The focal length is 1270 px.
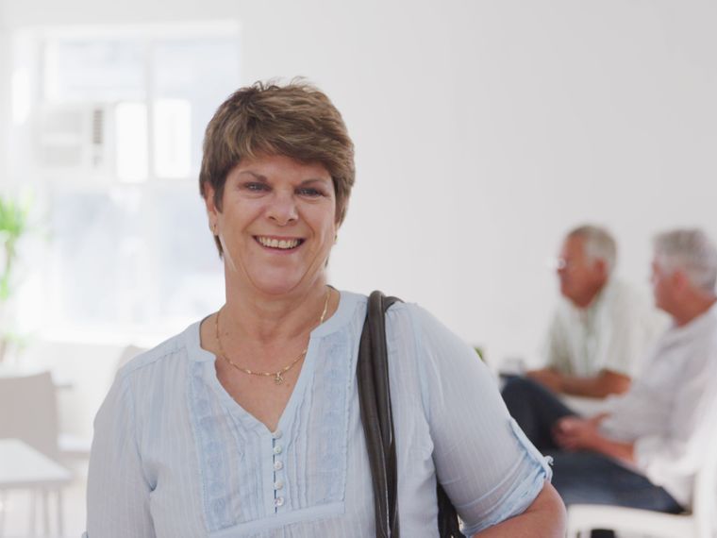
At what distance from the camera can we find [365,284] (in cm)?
746

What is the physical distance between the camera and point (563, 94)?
6.70 m

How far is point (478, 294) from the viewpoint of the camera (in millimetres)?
7012

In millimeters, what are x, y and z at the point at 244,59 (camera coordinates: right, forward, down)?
(-691, 7710, -1270)

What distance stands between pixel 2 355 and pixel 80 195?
3.84 feet

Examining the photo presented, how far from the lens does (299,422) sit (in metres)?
1.74

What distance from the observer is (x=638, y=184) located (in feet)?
21.2

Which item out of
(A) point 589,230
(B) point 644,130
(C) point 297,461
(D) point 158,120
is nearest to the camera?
(C) point 297,461

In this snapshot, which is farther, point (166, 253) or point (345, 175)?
point (166, 253)

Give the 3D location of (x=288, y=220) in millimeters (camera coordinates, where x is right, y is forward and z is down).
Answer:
(-97, 1749, -67)

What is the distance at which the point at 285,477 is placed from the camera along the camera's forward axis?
1704mm

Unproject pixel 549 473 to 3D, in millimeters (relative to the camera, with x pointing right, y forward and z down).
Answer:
(266, 1767, 284)

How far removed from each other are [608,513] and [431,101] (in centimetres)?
354

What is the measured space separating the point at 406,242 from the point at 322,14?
1.44m

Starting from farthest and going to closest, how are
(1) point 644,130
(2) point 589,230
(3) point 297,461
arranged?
(1) point 644,130 → (2) point 589,230 → (3) point 297,461

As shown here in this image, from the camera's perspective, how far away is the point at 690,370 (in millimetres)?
4118

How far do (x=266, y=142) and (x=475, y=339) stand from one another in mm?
5440

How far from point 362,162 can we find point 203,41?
5.13 feet

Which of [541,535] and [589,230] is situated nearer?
[541,535]

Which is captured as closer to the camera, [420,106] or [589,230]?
[589,230]

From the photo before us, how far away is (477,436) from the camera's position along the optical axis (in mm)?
1702

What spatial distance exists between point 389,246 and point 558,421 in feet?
9.69

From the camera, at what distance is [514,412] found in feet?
14.9
